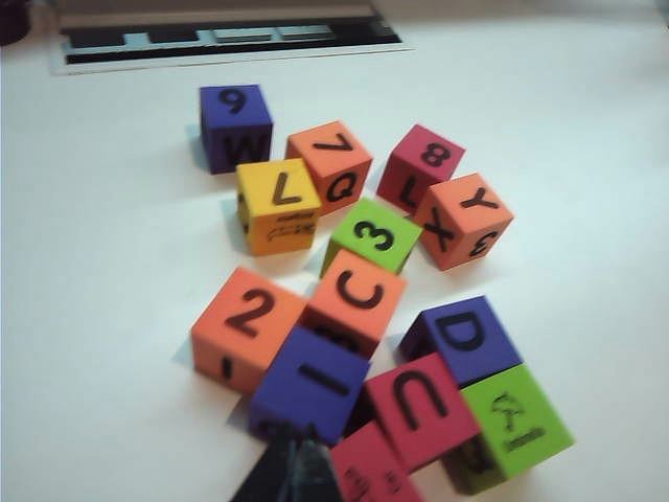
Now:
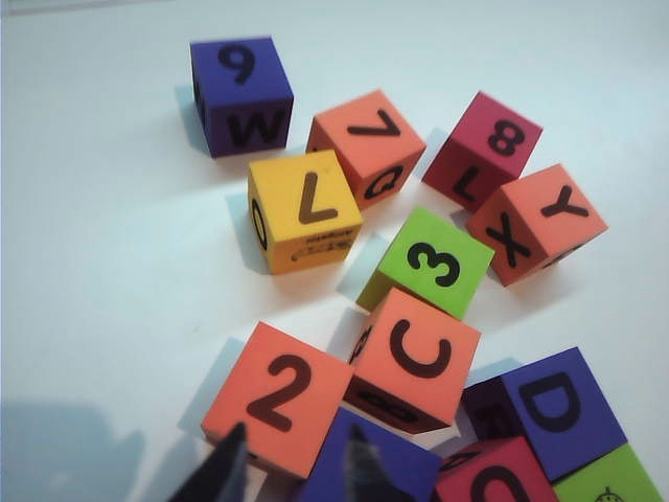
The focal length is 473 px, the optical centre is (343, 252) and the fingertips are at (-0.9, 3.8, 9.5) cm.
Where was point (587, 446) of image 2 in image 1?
[489, 362]
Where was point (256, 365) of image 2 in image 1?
[233, 294]
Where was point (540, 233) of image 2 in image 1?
[459, 219]
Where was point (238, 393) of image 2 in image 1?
[218, 312]
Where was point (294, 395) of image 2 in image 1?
[261, 315]
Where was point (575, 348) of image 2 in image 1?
[483, 296]
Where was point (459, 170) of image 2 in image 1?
[402, 181]
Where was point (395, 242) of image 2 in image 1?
[344, 220]
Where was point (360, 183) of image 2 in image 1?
[321, 182]
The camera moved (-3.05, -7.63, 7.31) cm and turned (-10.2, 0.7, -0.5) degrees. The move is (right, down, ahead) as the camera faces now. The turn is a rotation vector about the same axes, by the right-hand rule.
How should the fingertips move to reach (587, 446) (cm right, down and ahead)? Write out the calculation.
Match in image 1: (489, 362)
Lens distortion: small
With the camera's turn undone = (489, 362) rotated by (10.2, -0.7, 0.5) degrees = (479, 277)
Disparity in y = 277 - 446 = -169 px
Pixels from centre = 277 - 252 = 25 px
Depth = (focal length · move down - pixels from centre · move ahead) / disparity = (473 · (-7.63) - 25 · 7.31) / (-169) = (-3608.99 - 182.75) / (-169) = -3791.74 / (-169) = 22.4 cm
Right of the camera = (x - centre x) · depth / focal length = (587 - 343) · 22.4 / 473 = 11.6 cm
Down from the camera = (y - centre y) · depth / focal length = (446 - 252) · 22.4 / 473 = 9.2 cm
From the fingertips = (right, down, depth) - fingertips = (11.6, 9.2, 22.4) - (-0.9, 3.8, 9.5) = (12.5, 5.4, 12.9) cm
Between the fingers? no
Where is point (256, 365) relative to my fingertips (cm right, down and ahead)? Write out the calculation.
Match in image 1: (233, 294)
Lens distortion: small
With the camera's turn undone = (233, 294) rotated by (10.2, -0.7, 0.5) degrees = (227, 209)
Disparity in y = 209 - 365 = -156 px
Pixels from centre = 209 - 252 = -43 px
Depth = (focal length · move down - pixels from centre · move ahead) / disparity = (473 · (-7.63) - (-43) · 7.31) / (-156) = (-3608.99 - (-314.33)) / (-156) = -3294.66 / (-156) = 21.1 cm
Right of the camera = (x - centre x) · depth / focal length = (256 - 343) · 21.1 / 473 = -3.9 cm
Down from the camera = (y - centre y) · depth / focal length = (365 - 252) · 21.1 / 473 = 5.0 cm
From the fingertips = (right, down, depth) - fingertips = (-3.9, 5.0, 21.1) - (-0.9, 3.8, 9.5) = (-3.0, 1.2, 11.6) cm
Between the fingers? no
